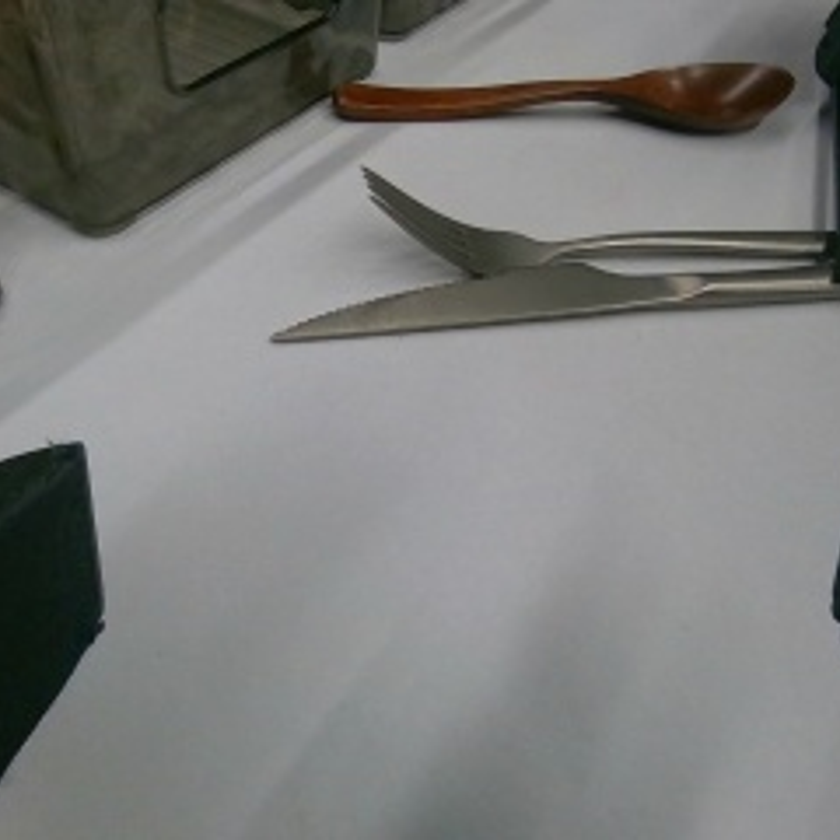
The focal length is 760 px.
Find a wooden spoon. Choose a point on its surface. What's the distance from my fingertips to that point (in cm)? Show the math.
Where the fingertips would meet: pixel (464, 471), depth ≈ 11.4 cm
Wooden spoon: pixel (701, 96), depth ≈ 29.0 cm
Ahead = object depth - fingertip depth = 29.0 - 11.4 = 17.6 cm
Right of the fingertips ≈ 10.6 cm
Down from the fingertips ≈ -13.2 cm
Straight-line distance = √(ahead² + right² + down²) = √(17.6² + 10.6² + (-13.2)²) = 24.4 cm
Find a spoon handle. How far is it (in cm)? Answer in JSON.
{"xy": [376, 103], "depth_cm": 27.9}
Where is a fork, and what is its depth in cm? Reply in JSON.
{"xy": [477, 250], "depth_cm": 23.1}
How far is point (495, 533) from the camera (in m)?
0.175
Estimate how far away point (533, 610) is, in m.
0.164
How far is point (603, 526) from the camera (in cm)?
17.9
